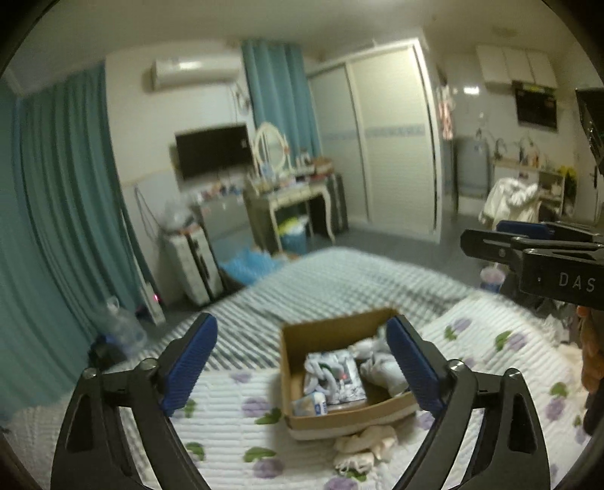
Input: distance camera the open cardboard box seen at <351, 419>
Give it in centimeters. Just the number.
Output: 24
Input: At what distance from the camera does the printed packet seen at <336, 377> appear (centimeters)? Just the number.
Output: 34
Input: how far is the grey striped blanket seen at <321, 279> from the open cardboard box seen at <351, 419> in real life
Give it in centimeters. Just the number.
Output: 45
